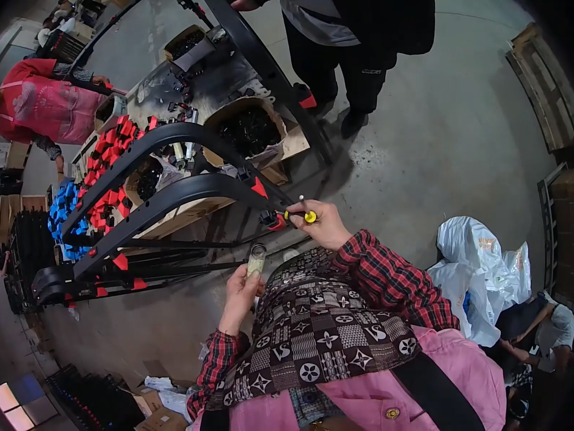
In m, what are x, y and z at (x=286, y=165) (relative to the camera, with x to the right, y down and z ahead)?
(-0.002, -0.298, 1.290)

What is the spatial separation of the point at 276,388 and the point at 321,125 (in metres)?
1.289

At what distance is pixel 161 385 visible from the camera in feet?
4.858

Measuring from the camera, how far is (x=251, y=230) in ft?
4.389

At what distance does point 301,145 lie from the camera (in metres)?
0.497

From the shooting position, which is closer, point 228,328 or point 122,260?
point 228,328

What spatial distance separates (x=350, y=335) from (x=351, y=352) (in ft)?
0.072

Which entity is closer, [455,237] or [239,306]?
[239,306]

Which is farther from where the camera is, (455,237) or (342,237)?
(455,237)

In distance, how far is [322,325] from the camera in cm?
22.9

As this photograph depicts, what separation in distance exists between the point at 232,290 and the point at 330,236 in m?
0.196

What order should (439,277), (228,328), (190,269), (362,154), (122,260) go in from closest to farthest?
1. (228,328)
2. (122,260)
3. (439,277)
4. (362,154)
5. (190,269)

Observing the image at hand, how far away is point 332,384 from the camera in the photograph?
6.52 inches

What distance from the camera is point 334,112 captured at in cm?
121.7

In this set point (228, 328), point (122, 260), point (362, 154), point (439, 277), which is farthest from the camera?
point (362, 154)

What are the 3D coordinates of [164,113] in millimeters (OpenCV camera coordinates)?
(-392, -343, 589)

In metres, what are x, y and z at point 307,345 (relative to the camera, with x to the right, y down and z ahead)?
(0.024, 0.136, 0.204)

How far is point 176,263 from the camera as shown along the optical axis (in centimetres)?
147.9

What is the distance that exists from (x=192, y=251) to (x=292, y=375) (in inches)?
55.44

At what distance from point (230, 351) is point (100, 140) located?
865mm

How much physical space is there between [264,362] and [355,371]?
0.100 metres

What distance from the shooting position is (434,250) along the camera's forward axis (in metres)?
1.146

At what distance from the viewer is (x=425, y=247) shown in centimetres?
114.9
